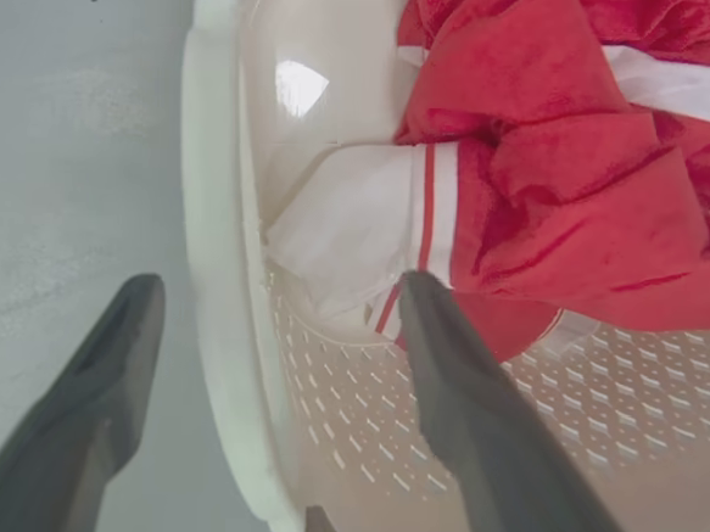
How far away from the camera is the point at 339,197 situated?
0.891 feet

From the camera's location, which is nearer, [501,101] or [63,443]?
[63,443]

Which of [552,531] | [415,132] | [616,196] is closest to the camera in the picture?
[552,531]

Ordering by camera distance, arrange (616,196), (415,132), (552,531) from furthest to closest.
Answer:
(415,132), (616,196), (552,531)

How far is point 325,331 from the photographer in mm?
289

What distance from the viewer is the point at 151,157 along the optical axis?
27.5 centimetres

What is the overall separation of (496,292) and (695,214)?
75 millimetres

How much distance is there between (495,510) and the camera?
0.068m

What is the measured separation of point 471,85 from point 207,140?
0.446 ft

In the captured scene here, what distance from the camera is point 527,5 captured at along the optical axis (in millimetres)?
219

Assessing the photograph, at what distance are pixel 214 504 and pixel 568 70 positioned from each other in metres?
0.271

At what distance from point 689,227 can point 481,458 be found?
0.612 ft

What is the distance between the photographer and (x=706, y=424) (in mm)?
264

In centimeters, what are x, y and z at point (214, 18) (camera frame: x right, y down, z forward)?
(-3.0, -5.3, 12.3)

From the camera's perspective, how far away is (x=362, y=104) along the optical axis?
0.281 m

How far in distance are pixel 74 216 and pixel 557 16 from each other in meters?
0.226

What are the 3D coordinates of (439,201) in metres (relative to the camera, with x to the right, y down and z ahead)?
(0.034, -0.027, 0.248)

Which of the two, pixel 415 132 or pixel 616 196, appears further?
pixel 415 132

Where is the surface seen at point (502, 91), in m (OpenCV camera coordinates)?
(0.054, -0.065, 0.225)

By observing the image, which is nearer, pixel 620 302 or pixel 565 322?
pixel 620 302

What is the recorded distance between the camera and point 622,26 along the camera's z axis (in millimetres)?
246

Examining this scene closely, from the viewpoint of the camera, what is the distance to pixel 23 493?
6.4 cm

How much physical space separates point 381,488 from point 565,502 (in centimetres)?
16.1
